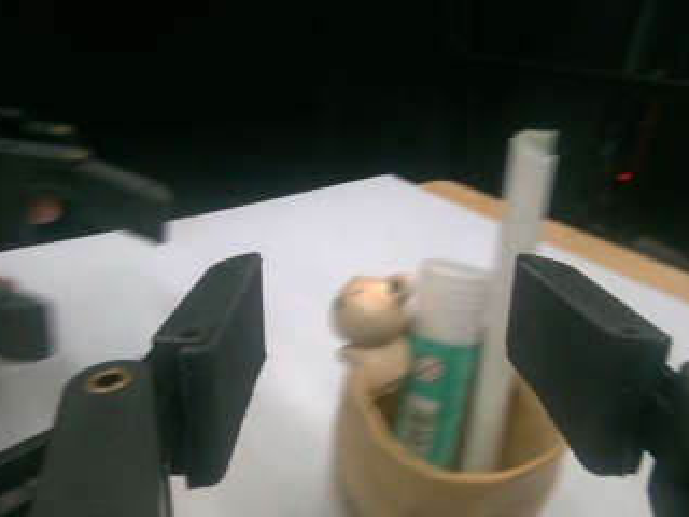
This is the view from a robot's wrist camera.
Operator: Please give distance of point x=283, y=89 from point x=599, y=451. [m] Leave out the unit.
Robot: 1.173
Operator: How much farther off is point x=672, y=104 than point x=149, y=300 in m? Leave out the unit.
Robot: 1.357
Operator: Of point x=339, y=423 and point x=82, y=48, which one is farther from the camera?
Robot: point x=82, y=48
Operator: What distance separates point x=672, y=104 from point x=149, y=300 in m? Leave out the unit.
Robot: 1.975
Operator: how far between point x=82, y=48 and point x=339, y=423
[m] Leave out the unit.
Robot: 0.962
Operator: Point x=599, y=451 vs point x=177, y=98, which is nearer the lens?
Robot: point x=599, y=451
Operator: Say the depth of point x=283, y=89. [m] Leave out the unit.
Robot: 1.142
